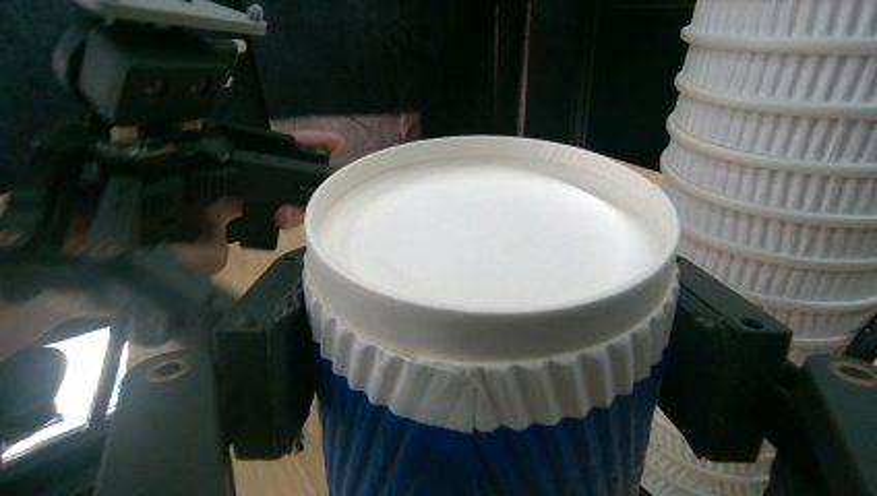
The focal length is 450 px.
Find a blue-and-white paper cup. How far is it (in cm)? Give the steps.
Location: (491, 263)
Opposite edges: (311, 315), (671, 315)
Apparent size = 671 - 311 = 360 px
True size ≈ 5.6 cm
Depth = focal length · true size / apparent size = 450 · 5.6 / 360 = 7.0 cm
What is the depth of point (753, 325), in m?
0.072
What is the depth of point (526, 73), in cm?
147.8
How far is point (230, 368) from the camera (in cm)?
6.9
